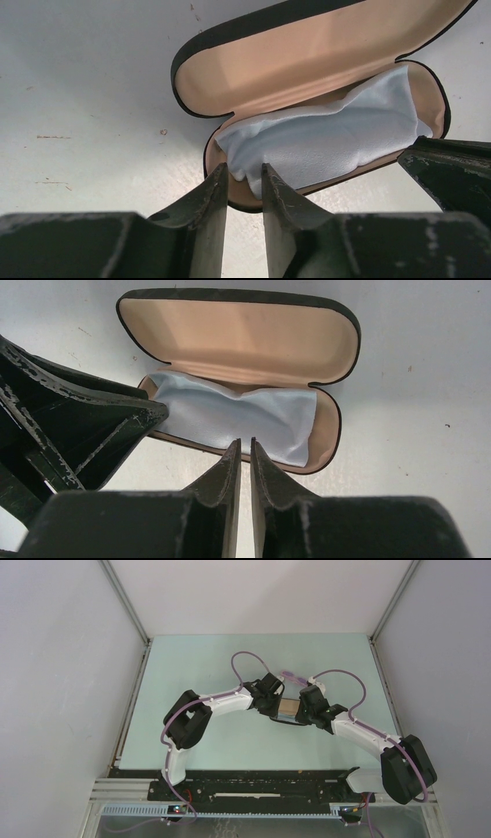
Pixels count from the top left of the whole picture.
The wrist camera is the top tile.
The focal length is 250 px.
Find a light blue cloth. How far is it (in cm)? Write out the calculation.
Pixel: (335, 139)
Edge pixels: (313, 105), (337, 176)
Apparent size = sqrt((337 - 313)**2 + (176 - 105)**2) = 75 px
Real size ~ 4.6 cm
Distance from the camera = focal length * real size / apparent size = 250 * 4.6 / 75 = 15.3 cm
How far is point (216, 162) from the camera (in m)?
0.156
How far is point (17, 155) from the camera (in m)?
0.133
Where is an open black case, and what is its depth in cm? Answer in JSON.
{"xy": [290, 63], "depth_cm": 14.6}
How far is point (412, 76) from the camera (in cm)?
16.5
